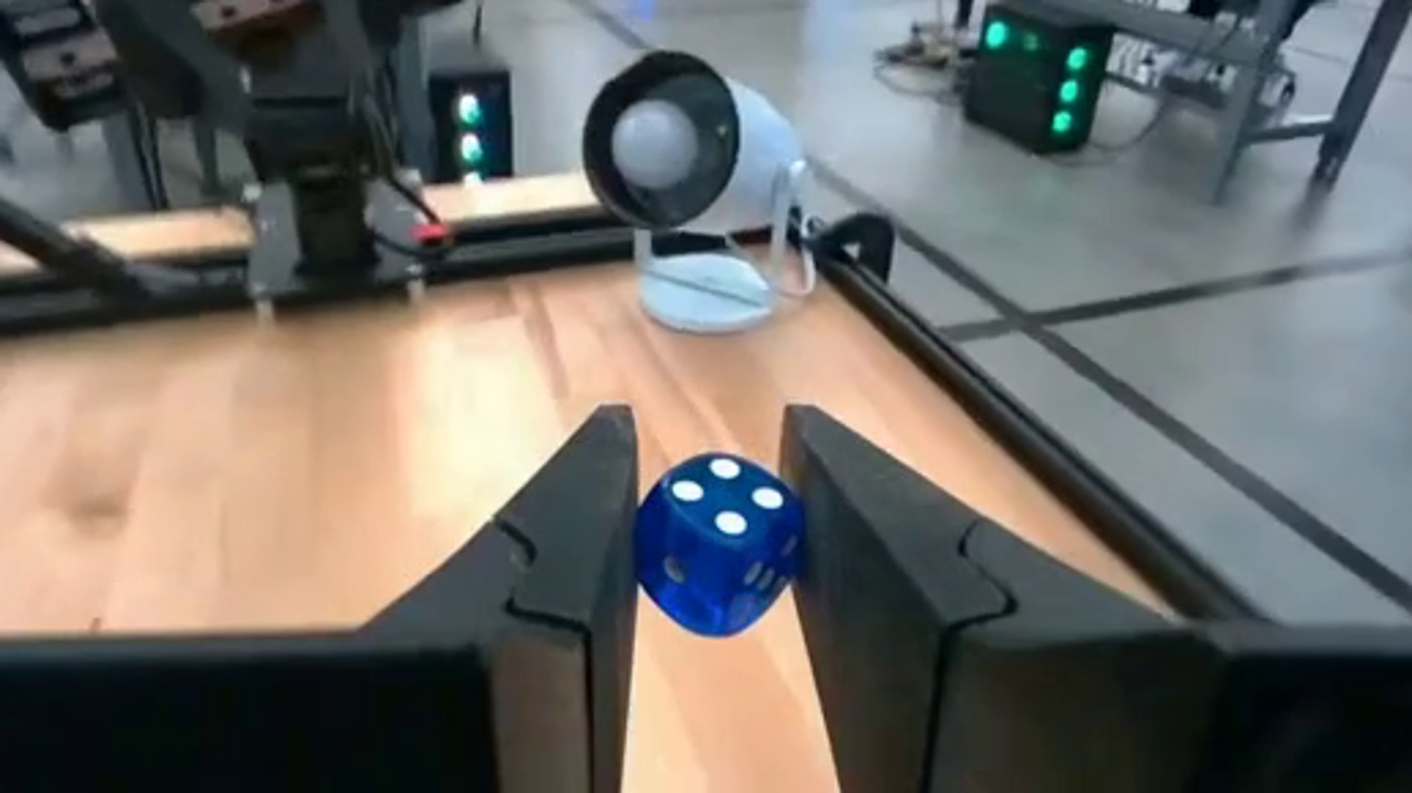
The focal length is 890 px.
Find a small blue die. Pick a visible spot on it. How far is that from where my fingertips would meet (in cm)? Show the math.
Where the fingertips would meet: at (721, 449), depth ~ 10.9 cm
Small blue die: at (718, 548), depth ~ 8.8 cm
Ahead = object depth - fingertip depth = 8.8 - 10.9 = -2.1 cm
Right of the fingertips ~ -0.2 cm
Down from the fingertips ~ 0.6 cm
Total distance = sqrt(ahead**2 + right**2 + down**2) = sqrt((-2.1)**2 + (-0.2)**2 + 0.6**2) = 2.2 cm
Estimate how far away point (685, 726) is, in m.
0.356
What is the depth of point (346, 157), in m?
0.607
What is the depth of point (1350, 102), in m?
2.953
